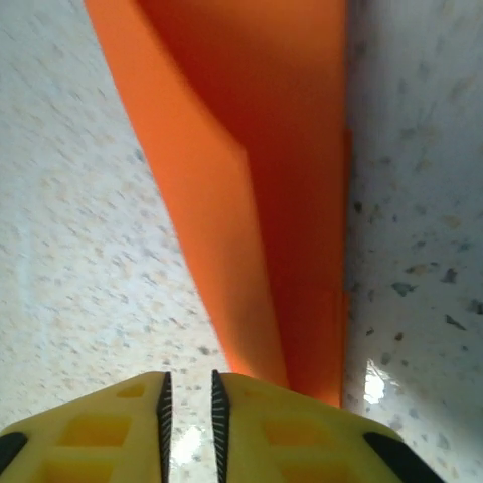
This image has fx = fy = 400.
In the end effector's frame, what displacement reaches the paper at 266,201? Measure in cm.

right: 1.9, up: 3.6 and forward: 3.1

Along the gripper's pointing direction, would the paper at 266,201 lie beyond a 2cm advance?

Yep.

